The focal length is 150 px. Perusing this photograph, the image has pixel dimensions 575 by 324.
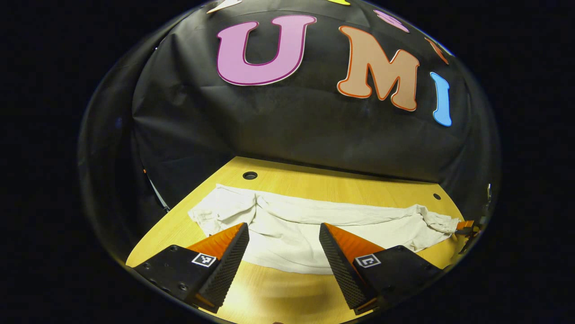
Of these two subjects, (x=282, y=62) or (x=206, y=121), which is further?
(x=206, y=121)

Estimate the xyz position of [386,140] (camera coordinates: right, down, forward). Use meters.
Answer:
(0.339, -0.094, 0.403)

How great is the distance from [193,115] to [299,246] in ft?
1.947

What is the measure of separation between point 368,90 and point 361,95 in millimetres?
27

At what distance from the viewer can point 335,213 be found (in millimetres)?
350

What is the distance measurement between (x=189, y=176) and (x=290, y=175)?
0.481m

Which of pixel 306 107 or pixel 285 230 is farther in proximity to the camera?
pixel 306 107

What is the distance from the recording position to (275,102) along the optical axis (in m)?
0.379

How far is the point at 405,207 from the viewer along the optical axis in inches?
14.07

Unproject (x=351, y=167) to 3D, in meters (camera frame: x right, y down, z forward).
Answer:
(0.235, 0.012, 0.497)

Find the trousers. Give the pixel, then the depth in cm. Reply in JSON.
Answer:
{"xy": [287, 225], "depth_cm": 30.8}

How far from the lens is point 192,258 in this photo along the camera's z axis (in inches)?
2.28

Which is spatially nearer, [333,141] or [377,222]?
[377,222]

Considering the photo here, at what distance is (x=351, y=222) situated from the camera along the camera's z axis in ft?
1.047

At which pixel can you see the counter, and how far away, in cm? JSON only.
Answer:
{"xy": [314, 186], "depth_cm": 47.0}

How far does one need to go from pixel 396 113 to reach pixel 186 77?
744 millimetres

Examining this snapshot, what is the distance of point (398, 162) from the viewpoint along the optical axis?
0.443 m

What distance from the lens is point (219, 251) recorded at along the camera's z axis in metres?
0.080

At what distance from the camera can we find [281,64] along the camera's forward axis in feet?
0.965
